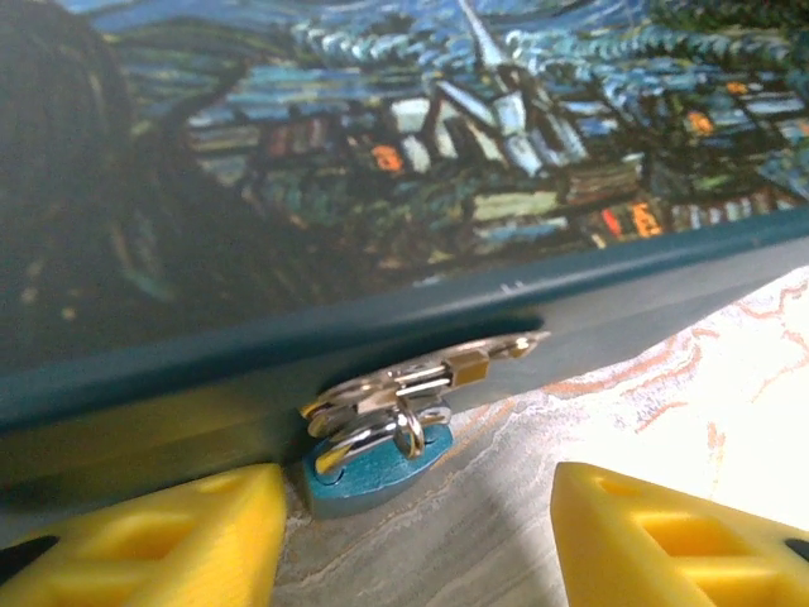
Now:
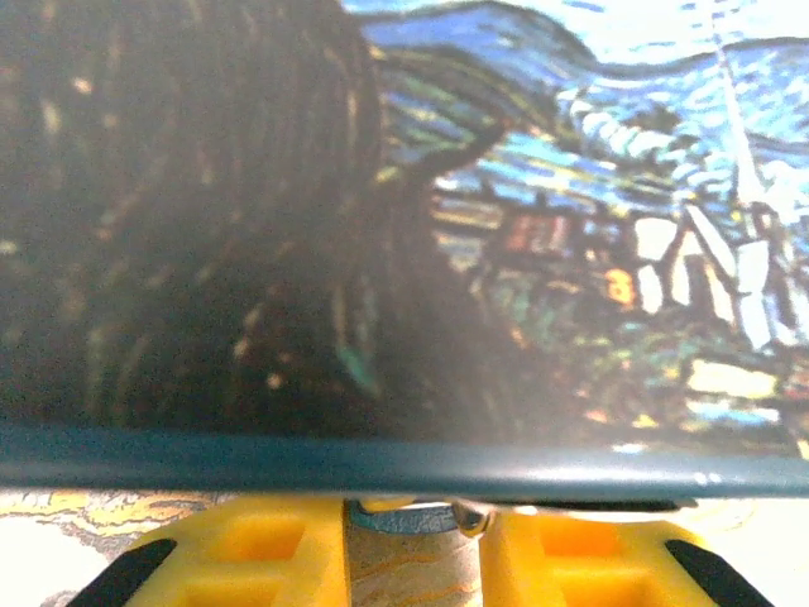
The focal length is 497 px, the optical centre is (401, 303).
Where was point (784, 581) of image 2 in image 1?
[739, 412]
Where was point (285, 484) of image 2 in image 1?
on the gripper
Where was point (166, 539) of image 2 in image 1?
on the gripper
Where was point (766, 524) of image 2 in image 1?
[712, 366]
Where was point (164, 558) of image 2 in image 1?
on the gripper
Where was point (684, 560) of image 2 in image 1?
on the gripper
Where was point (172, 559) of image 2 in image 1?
on the gripper
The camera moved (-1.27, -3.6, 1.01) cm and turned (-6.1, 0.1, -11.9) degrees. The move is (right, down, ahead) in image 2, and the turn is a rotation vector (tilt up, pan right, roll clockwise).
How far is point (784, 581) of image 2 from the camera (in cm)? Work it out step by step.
In image 1: (739, 412)
Lens distortion: small
With the camera's turn undone = (739, 412) rotated by (6.1, -0.1, 11.9) degrees = (706, 423)
Disparity in y = 423 - 581 = -158 px
Pixels from centre = 423 - 303 = 120 px
Depth = (focal length × move down - pixels from centre × move ahead) / disparity = (497 × (-3.6) - 120 × 1.01) / (-158) = (-1789.2 - 121.2) / (-158) = -1910.4 / (-158) = 12.1 cm
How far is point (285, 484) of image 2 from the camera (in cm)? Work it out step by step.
In image 1: it moves with the camera, so can't triangulate
Depth by eye ≈ 4.8 cm
